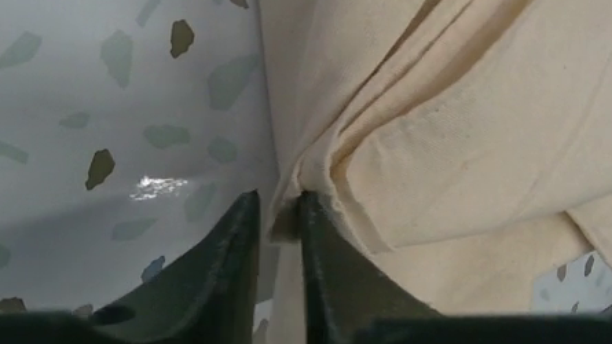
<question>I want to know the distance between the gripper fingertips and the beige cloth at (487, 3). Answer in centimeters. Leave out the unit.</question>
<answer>8.6</answer>
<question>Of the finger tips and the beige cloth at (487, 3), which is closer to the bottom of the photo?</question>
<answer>the finger tips</answer>
